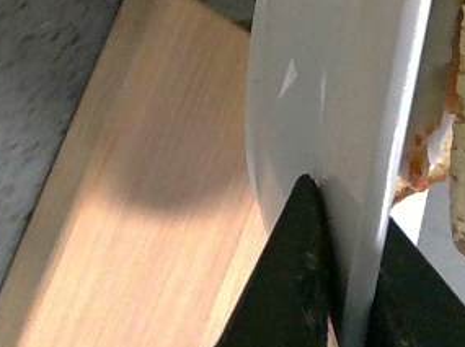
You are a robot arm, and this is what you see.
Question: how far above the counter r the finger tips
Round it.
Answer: 9 centimeters.

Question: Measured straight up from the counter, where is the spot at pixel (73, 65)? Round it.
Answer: 0 centimeters.

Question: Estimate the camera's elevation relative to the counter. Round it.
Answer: 13 centimeters.

